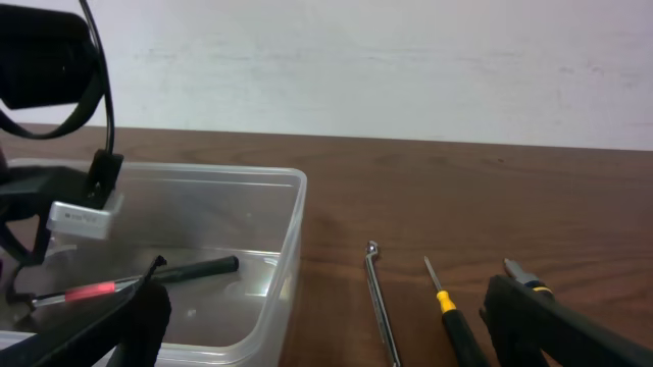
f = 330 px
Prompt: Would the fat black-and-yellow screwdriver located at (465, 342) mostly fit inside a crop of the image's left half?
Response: No

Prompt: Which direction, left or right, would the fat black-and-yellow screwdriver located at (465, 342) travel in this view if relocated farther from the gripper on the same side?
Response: Right

